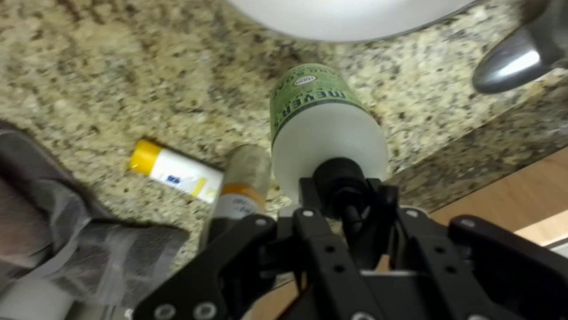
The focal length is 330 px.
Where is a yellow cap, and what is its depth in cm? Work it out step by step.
Position in the image: (147, 150)
Edges: (137, 171), (151, 142)
Size in pixels = √((151 − 137)² + (171 − 142)²) = 32 px
True size ≈ 3.8 cm
Depth = focal length × true size / size in pixels = 330 × 3.8 / 32 = 39.2 cm
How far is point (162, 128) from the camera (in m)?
0.38
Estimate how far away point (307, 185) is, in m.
0.16
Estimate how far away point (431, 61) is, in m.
0.31
